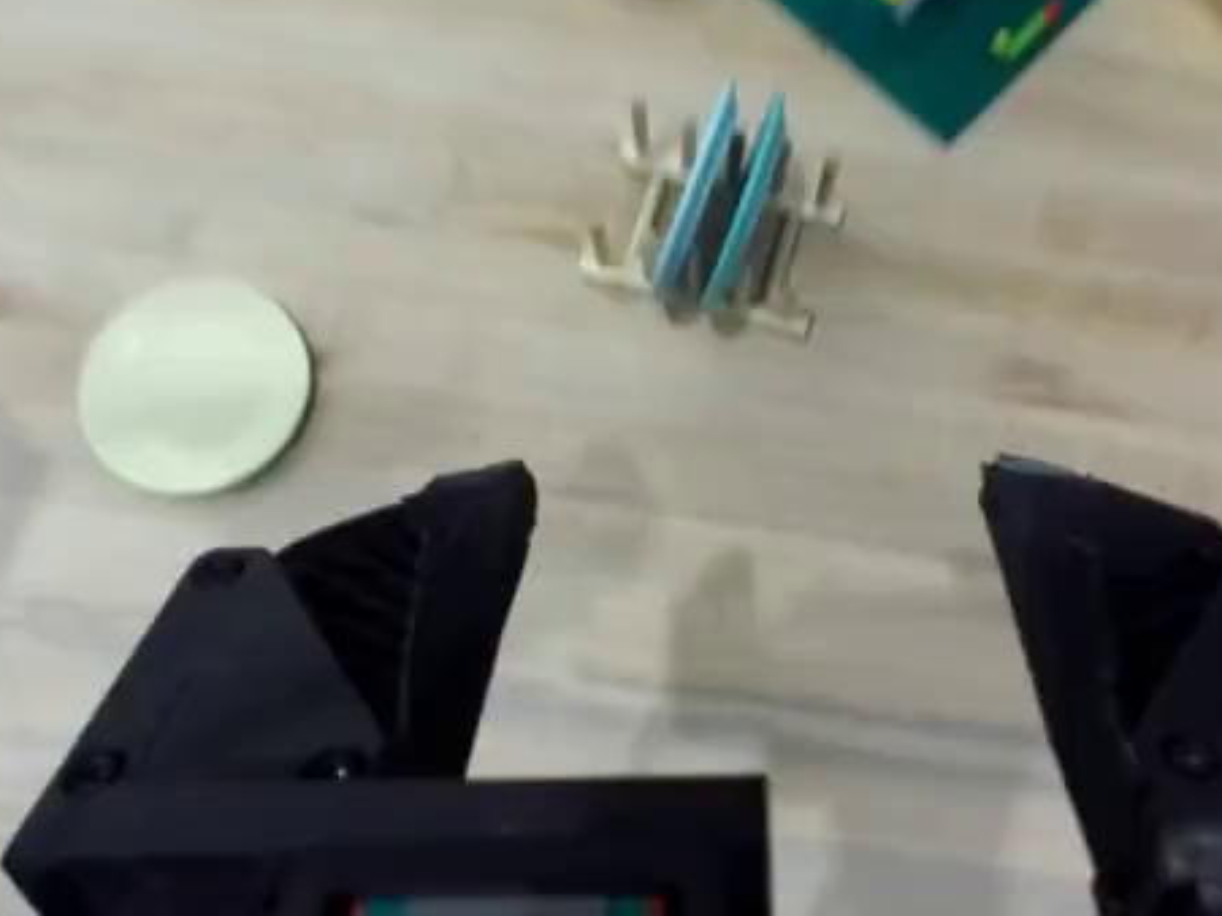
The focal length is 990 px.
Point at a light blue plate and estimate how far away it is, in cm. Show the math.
Pixel: (719, 126)
Opposite edges: (659, 300), (734, 88)
Span in pixels = √((734 − 659)² + (300 − 88)²) = 225 px
True span ≈ 10.4 cm
Depth = focal length × true span ÷ span in pixels = 990 × 10.4 ÷ 225 = 45.8 cm
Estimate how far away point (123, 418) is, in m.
0.512
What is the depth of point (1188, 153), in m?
0.577
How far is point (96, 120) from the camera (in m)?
0.549
